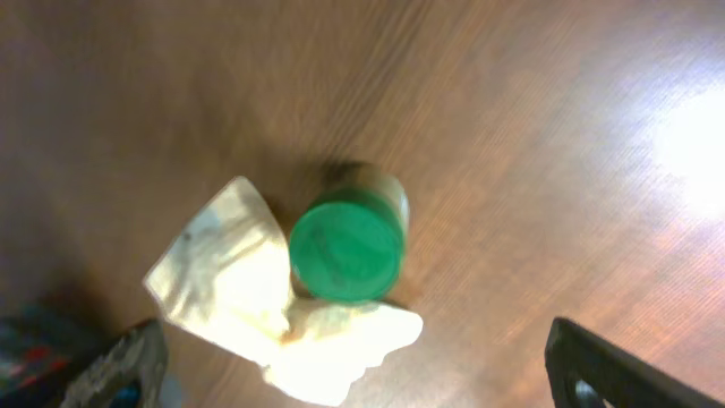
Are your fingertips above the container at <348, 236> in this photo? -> no
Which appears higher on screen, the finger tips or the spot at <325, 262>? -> the spot at <325, 262>
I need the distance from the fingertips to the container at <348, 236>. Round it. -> roughly 11 cm
